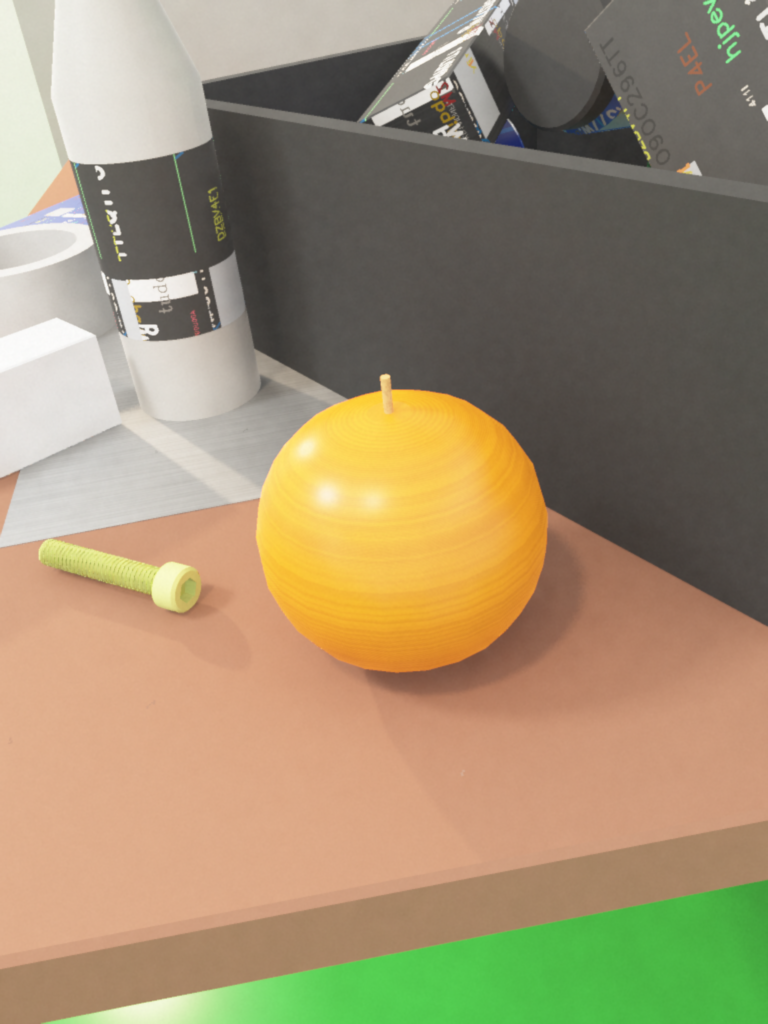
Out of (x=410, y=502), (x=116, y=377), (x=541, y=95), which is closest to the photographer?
(x=410, y=502)

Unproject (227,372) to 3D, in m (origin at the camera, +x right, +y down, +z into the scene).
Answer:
(-0.072, -0.064, 0.401)

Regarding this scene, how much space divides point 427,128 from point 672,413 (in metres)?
0.202

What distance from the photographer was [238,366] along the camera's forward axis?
40.5cm

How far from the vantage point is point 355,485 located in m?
0.215

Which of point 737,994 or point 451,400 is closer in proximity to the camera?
point 451,400

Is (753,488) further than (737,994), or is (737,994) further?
(737,994)

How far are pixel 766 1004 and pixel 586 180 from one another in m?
0.906

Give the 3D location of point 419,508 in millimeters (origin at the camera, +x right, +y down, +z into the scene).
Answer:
(9, -1, 212)

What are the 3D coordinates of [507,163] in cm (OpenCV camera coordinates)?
(3.8, -10.6, 26.5)

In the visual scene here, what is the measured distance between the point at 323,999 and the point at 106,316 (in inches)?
29.38

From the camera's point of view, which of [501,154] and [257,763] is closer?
[257,763]

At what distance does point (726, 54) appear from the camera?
28.6 centimetres

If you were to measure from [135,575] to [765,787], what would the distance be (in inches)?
7.83

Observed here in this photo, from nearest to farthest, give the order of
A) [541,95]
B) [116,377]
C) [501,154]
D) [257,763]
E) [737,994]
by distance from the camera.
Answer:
[257,763]
[501,154]
[541,95]
[116,377]
[737,994]

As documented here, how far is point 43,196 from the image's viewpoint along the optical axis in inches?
32.39

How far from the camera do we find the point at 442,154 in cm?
28.7

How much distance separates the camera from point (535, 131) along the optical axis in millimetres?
623

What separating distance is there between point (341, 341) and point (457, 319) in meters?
0.087

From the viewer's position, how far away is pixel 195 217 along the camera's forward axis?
36.2cm

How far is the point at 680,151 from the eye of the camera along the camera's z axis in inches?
12.41

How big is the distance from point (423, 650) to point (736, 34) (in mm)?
223

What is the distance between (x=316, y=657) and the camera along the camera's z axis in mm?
267
